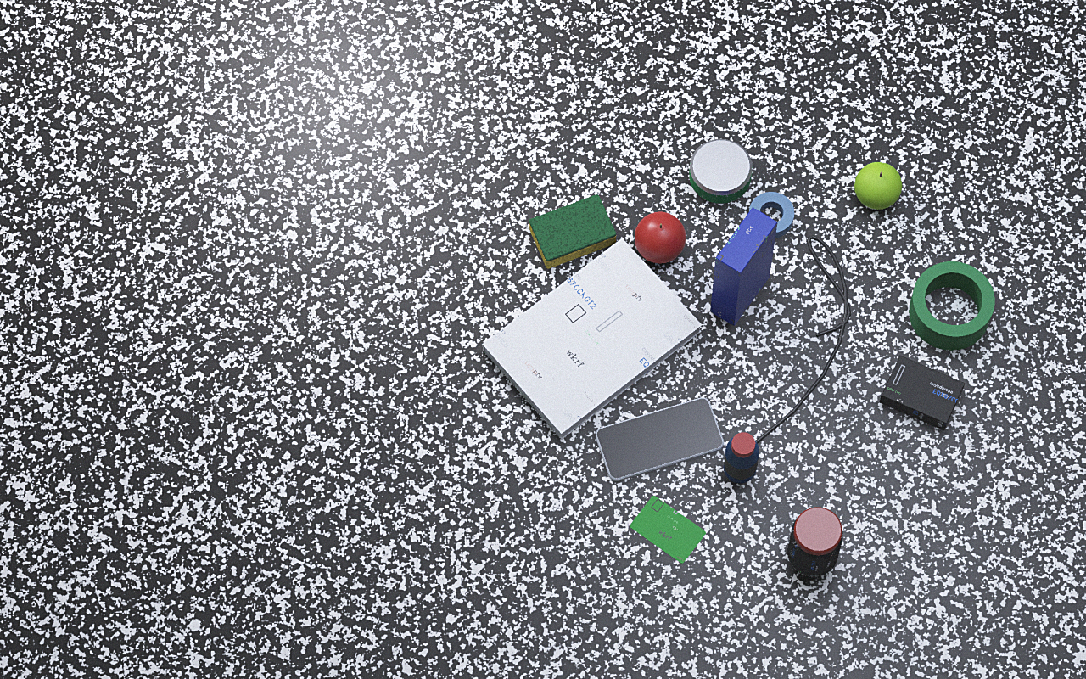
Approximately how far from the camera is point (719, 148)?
368.5cm

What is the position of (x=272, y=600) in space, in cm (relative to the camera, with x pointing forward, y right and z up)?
(348.6, -34.8, -33.6)

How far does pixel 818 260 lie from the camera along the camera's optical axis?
365.1 cm

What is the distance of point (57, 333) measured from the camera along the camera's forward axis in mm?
3635

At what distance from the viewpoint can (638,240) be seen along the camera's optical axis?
3.622 meters

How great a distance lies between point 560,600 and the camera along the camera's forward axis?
3.479m

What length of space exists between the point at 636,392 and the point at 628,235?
0.229m

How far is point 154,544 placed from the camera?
351.8 centimetres

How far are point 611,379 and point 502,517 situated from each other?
0.233 m

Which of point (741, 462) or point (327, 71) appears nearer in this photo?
point (741, 462)

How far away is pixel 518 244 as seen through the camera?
144.64 inches

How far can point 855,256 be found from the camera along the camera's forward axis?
3.658 m

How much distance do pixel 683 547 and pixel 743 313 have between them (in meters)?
0.339

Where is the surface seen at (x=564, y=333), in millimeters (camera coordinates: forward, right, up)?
(3597, 29, 7)

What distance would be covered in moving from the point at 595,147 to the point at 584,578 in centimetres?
62.0
